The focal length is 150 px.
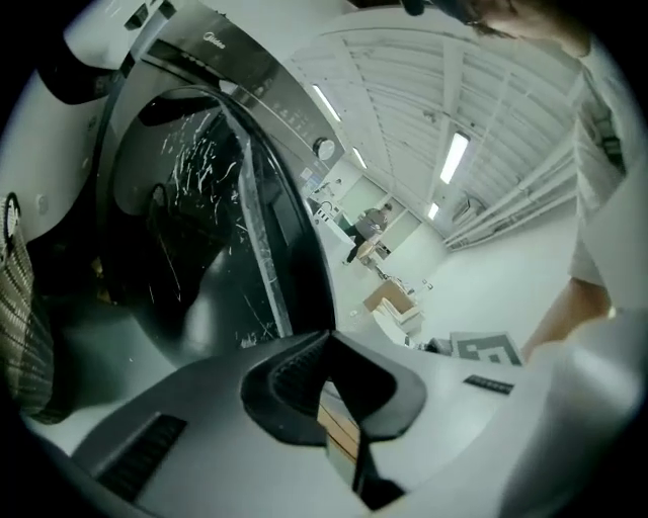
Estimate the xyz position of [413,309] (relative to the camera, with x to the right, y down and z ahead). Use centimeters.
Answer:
(133.2, 78.6, 207.7)

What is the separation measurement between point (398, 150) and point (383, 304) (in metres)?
3.384

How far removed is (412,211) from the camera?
14.793ft

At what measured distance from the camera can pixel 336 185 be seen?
5.378 m

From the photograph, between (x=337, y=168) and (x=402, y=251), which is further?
(x=337, y=168)

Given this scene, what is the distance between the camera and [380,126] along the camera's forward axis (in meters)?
2.610

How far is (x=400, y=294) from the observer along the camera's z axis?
2.277 meters

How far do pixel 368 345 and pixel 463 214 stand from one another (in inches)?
145.52

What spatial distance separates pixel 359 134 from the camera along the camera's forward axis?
345.8 centimetres

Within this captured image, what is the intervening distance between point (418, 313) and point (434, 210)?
3.051m

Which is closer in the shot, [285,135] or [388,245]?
[285,135]

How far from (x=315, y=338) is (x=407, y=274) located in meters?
5.127

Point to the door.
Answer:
[203,223]

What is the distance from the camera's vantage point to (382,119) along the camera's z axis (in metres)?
2.365

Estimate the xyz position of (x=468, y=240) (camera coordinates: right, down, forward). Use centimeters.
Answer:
(340.9, -41.9, 286.8)

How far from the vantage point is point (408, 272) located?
4480mm

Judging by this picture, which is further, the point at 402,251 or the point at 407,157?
the point at 402,251

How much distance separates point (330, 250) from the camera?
2.481 metres
